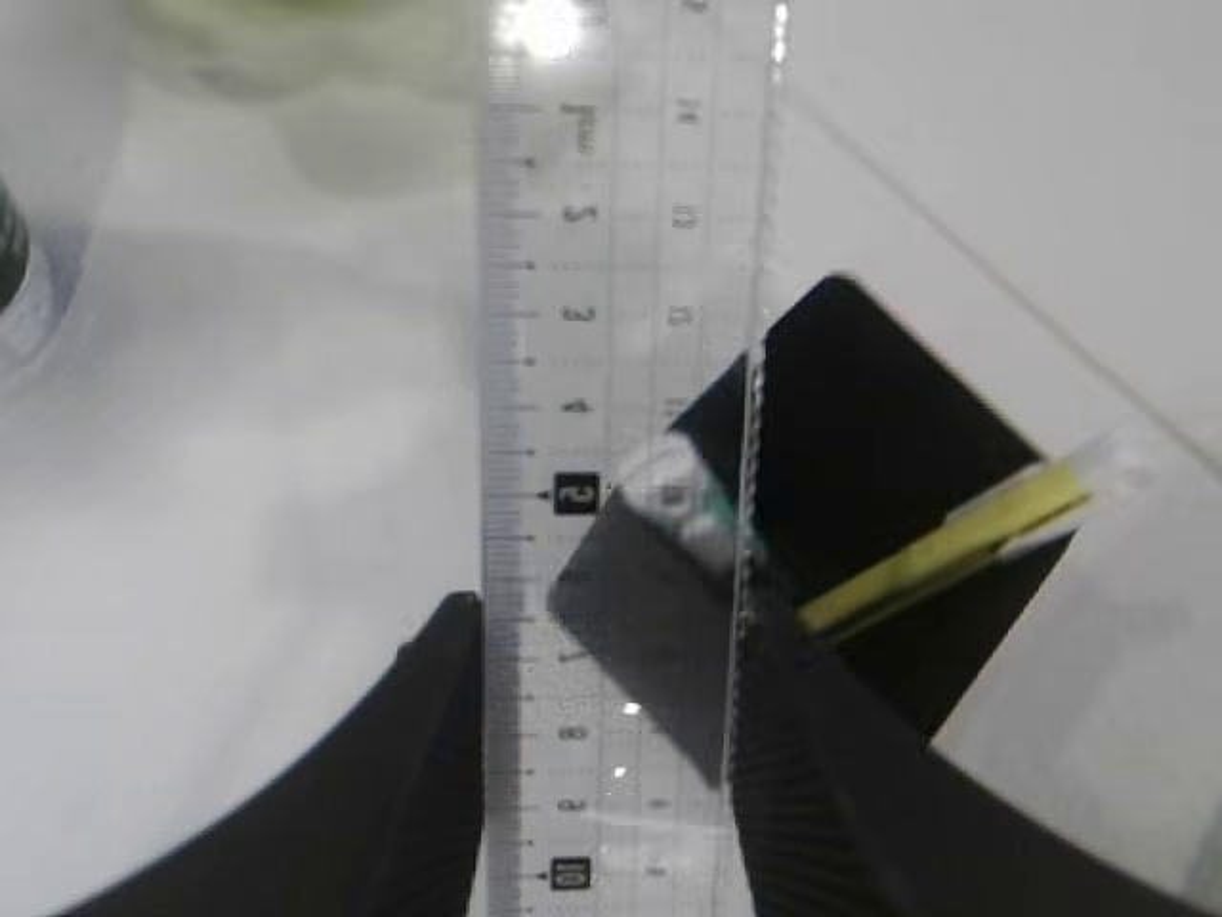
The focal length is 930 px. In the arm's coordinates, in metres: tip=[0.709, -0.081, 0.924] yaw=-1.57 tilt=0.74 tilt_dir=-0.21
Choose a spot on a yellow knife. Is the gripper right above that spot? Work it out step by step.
Yellow knife: pixel (946, 554)
Going straight down, the gripper lands at: (606, 619)
Offset right in the image ≈ 0.090 m
Offset up in the image ≈ 0.021 m
Image right, in the arm's axes = (cos(yaw), sin(yaw)) = (cos(-1.57), sin(-1.57)) = (0.001, -1.000)
Image up, in the arm's axes = (-sin(yaw), cos(yaw)) = (1.000, 0.001)
Move = offset right × image right + offset up × image up = 0.090 × (0.001, -1.000) + 0.021 × (1.000, 0.001) = (0.021, -0.090) m
Target = tip + move = (0.709, -0.081) + (0.021, -0.090) = (0.730, -0.171) m
Length of the move = √(0.021² + (-0.090)²) = 0.092 m
Lined up (within 0.02 m)? 0.092 ≥ 0.02, so no
